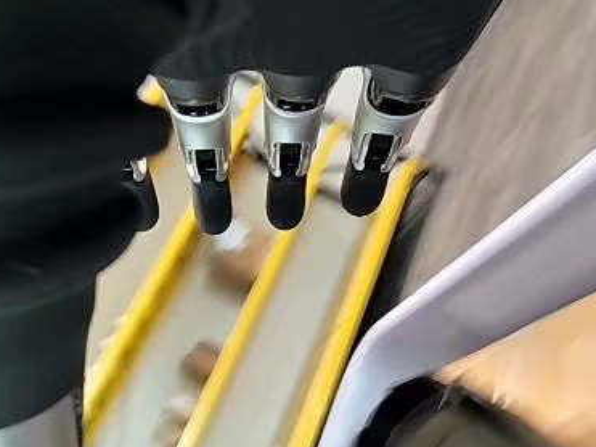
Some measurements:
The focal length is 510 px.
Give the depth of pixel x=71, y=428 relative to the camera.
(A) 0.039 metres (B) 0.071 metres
B
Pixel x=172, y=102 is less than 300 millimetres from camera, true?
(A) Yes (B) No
A
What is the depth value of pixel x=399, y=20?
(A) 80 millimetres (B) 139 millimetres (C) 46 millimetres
A
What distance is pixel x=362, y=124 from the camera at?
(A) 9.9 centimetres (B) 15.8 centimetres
B
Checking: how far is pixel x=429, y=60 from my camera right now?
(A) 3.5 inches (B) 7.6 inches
A
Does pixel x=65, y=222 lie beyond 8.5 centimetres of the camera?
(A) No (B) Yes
A
